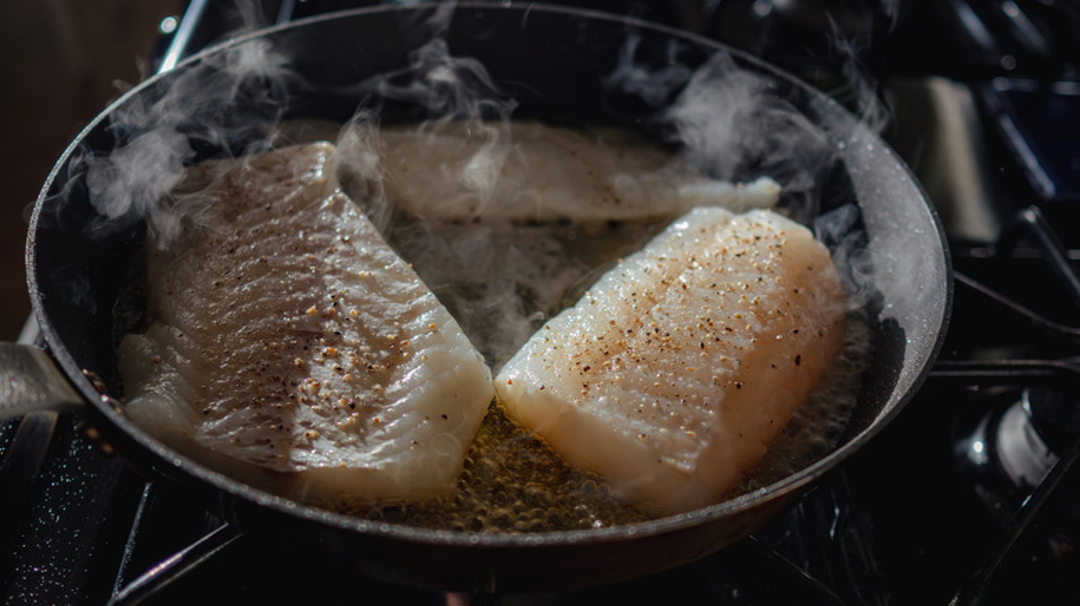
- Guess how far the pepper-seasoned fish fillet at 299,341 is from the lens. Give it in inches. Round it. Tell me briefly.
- Depth: 12 inches.
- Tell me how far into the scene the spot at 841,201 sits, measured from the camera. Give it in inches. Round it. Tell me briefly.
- Looks like 15 inches.
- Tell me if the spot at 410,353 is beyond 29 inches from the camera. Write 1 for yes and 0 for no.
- 0
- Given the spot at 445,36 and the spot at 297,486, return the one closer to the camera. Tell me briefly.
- Should be the spot at 297,486.
